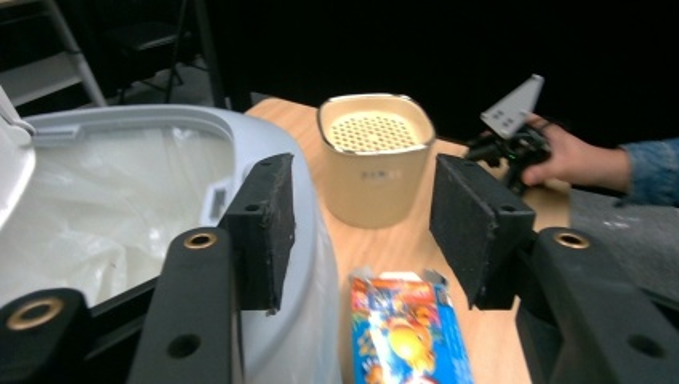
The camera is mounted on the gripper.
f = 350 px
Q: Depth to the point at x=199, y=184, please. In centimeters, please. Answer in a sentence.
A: In camera coordinates, the point at x=199, y=184 has a depth of 24.1 centimeters.
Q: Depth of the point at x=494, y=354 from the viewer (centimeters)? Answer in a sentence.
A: The range from the camera to the point at x=494, y=354 is 34.6 centimeters.
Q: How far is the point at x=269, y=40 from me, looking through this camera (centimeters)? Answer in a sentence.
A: From where the picture was taken, the point at x=269, y=40 is about 122.3 centimeters away.
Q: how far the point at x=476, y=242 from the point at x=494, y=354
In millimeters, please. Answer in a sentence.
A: The real-world distance between the point at x=476, y=242 and the point at x=494, y=354 is approximately 328 millimeters.
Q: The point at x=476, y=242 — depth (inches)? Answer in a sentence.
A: Along the camera's viewing axis, the point at x=476, y=242 is 3.3 inches out.
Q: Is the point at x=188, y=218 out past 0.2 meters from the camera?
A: Yep.
